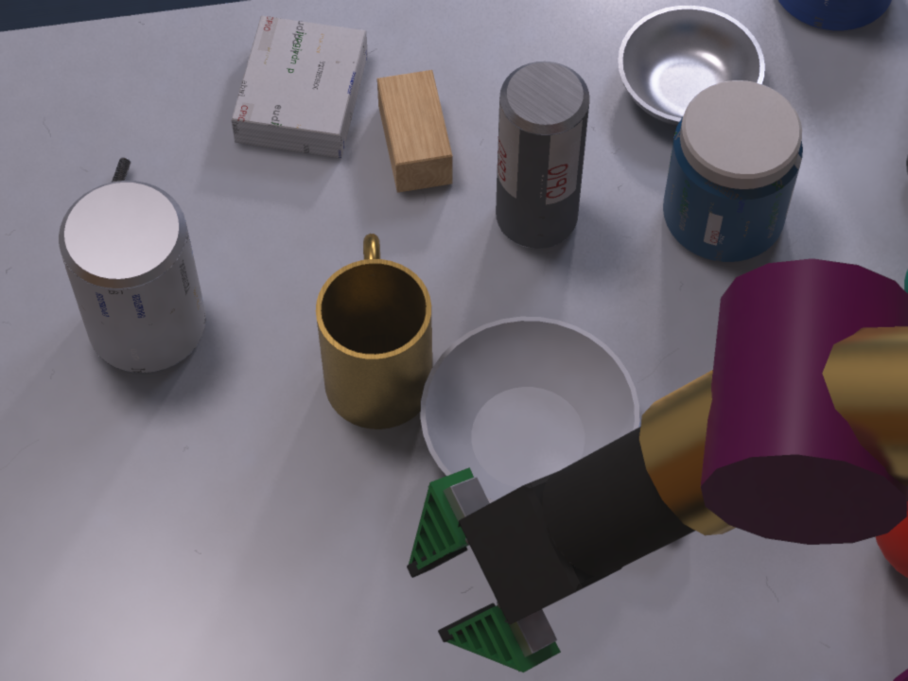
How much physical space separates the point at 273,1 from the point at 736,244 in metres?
0.370

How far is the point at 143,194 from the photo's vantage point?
1152 millimetres

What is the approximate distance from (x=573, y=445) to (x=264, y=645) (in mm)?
220

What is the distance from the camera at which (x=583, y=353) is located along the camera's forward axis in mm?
1196

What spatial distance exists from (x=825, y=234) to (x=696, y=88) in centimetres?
13.6

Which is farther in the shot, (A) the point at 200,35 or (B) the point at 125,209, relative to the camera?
(A) the point at 200,35

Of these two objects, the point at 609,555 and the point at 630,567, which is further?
the point at 630,567

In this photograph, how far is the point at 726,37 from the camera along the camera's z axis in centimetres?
132.6

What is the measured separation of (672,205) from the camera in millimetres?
1241

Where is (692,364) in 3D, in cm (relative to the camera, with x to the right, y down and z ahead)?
(14.8, 1.5, 122.2)

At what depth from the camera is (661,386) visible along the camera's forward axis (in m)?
1.215

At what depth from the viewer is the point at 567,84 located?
45.72 inches

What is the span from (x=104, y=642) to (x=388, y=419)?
212 mm

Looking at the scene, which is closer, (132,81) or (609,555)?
(609,555)

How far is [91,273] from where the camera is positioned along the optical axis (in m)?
1.126

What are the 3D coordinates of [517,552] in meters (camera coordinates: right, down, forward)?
(0.030, 0.101, 0.937)

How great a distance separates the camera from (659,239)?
4.156ft

